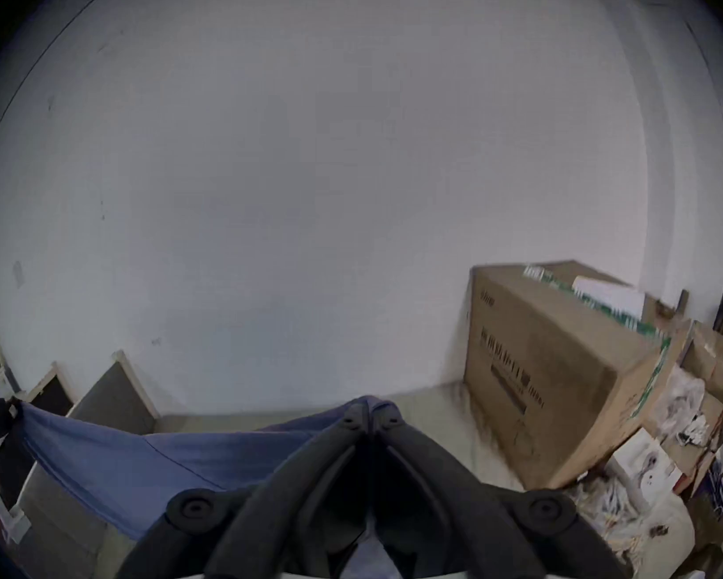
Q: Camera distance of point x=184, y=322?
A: About 77.5 cm.
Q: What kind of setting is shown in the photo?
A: It is a cluttered indoor space in front of a plain, pale wall.
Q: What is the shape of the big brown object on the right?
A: A rectangular box
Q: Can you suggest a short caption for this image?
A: Robot gripper holding blue fabric
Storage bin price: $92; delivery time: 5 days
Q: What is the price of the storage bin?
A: $92
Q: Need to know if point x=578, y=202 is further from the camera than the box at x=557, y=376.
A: yes
